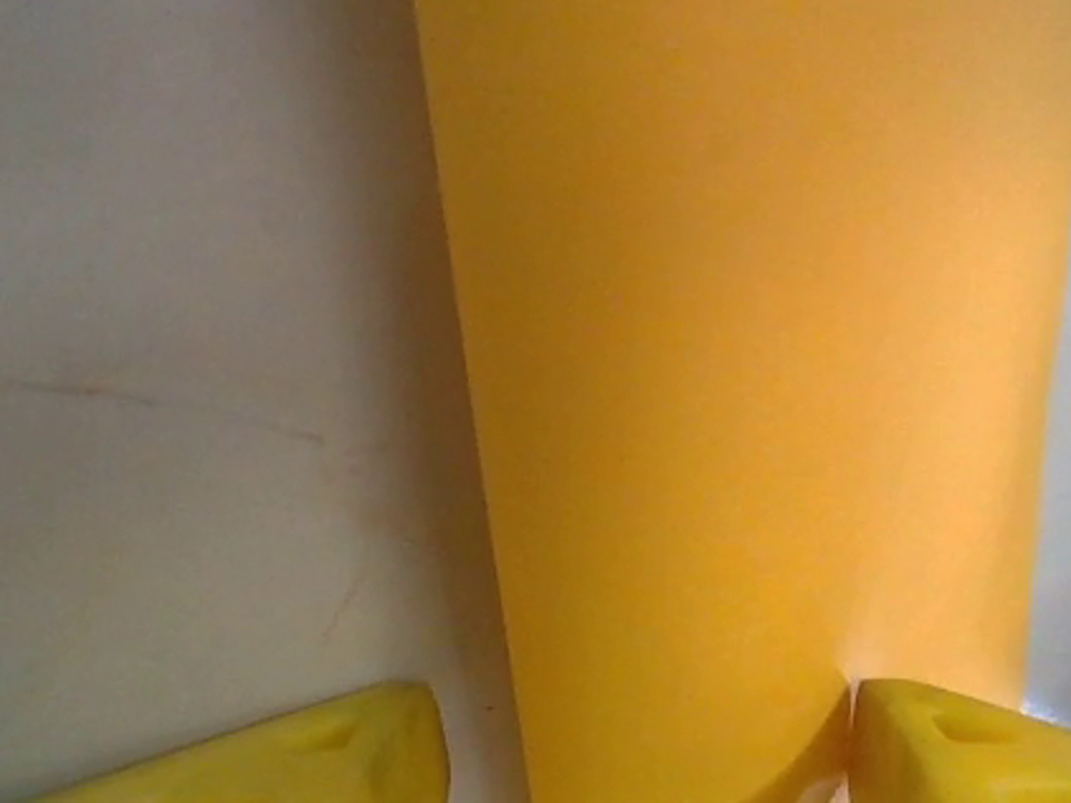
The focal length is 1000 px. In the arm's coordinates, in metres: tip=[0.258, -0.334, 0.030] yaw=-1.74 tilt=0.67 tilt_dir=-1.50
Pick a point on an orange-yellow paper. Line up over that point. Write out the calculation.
Orange-yellow paper: at (760, 8)
Spot straight below the gripper: (599, 697)
Offset right in the image: about 0.020 m
Offset up in the image: about 0.064 m
Image right, in the arm's axes = (cos(yaw), sin(yaw)) = (cos(-1.74), sin(-1.74)) = (-0.168, -0.986)
Image up, in the arm's axes = (-sin(yaw), cos(yaw)) = (0.986, -0.168)
Move = offset right * image right + offset up * image up = 0.020 * (-0.168, -0.986) + 0.064 * (0.986, -0.168) = (0.060, -0.030) m
Goal = tip + move = (0.258, -0.334) + (0.060, -0.030) = (0.318, -0.364) m
Length of the move = sqrt(0.060^2 + (-0.030)^2) = 0.067 m
Lined up to begin with (within 0.02 m)? 0.067 >= 0.02, so no
